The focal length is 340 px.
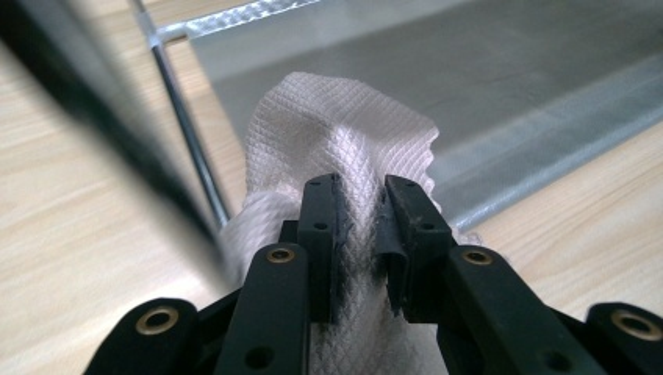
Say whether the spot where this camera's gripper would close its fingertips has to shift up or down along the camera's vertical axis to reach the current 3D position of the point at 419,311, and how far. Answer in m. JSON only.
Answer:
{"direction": "down", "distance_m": 0.022}

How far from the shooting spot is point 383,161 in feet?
0.375

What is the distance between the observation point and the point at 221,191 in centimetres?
19.5

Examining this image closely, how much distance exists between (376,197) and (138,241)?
0.141m

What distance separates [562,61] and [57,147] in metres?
0.362

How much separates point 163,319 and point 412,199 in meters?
0.063

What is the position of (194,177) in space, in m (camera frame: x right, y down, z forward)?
(-0.081, -0.006, 0.201)

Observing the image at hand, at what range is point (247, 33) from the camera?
11.43 inches

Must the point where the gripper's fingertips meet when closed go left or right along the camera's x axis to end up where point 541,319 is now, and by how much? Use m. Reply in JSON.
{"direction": "right", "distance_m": 0.024}

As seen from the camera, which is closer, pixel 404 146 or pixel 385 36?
pixel 404 146

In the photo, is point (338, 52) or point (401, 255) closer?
point (401, 255)

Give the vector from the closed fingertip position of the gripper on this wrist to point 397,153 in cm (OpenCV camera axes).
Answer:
(1.4, -1.9, 0.5)

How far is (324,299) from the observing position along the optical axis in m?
0.079

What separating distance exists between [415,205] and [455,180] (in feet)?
0.387

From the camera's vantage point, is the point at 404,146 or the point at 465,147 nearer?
the point at 404,146

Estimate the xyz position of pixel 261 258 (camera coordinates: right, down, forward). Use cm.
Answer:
(-1.5, 1.5, 7.1)

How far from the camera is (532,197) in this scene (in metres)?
0.187

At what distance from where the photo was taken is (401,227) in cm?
8.6

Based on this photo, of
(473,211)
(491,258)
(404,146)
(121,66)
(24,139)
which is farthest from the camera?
(121,66)

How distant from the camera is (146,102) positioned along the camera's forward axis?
24.2 centimetres

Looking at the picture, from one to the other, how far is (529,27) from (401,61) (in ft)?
0.398

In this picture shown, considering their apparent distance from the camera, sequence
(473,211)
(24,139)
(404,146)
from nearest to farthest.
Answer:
(404,146), (473,211), (24,139)

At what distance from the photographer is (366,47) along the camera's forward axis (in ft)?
0.894

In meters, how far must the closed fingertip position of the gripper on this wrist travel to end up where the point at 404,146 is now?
0.029

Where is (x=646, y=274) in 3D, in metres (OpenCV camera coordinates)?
(0.150, 0.041, 0.161)

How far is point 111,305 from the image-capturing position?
15.9 centimetres

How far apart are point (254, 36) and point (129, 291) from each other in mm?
220
